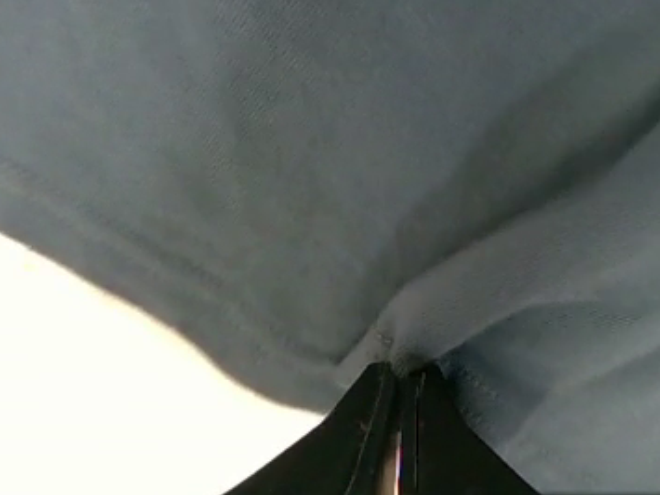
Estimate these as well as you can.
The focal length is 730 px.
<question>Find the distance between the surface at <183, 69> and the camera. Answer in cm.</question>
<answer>13.1 centimetres</answer>
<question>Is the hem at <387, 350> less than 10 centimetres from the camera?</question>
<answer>no</answer>
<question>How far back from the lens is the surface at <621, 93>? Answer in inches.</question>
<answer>4.1 inches</answer>
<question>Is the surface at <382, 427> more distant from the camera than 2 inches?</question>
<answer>yes</answer>
